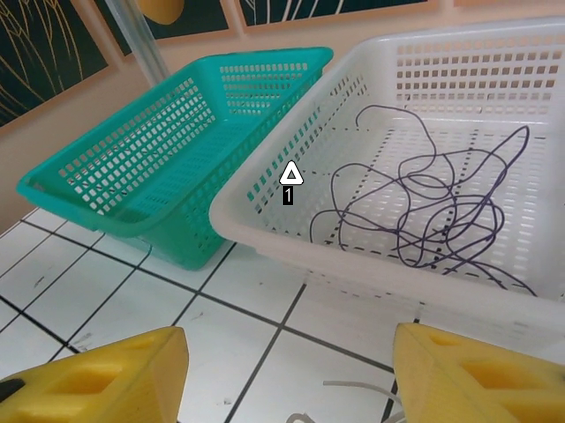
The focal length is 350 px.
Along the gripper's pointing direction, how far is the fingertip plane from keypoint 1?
Roughly 0.246 metres
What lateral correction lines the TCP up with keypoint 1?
0.006 metres right
